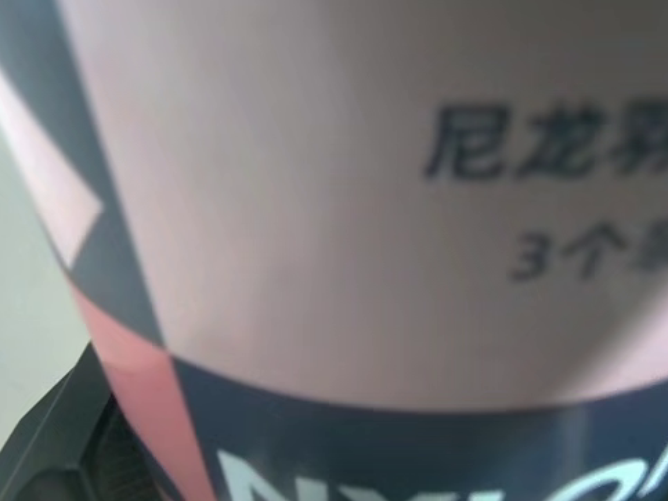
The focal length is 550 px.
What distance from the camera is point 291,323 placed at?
43 mm

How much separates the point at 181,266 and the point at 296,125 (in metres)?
0.02

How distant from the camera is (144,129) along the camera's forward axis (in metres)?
0.04

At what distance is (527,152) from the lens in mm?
35

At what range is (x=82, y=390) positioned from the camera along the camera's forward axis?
61 millimetres

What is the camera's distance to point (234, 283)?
4.3cm

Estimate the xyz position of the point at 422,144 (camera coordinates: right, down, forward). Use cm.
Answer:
(0.6, -0.7, 3.5)

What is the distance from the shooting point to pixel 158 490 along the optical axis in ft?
0.21

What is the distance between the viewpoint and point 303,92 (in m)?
0.04

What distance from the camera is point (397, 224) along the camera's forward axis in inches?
1.49

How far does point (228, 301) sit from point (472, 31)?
1.05 inches

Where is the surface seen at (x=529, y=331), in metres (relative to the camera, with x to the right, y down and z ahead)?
(0.015, 0.006, 0.042)

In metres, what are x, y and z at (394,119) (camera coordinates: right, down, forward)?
(0.004, -0.008, 0.035)

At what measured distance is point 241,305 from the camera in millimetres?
44
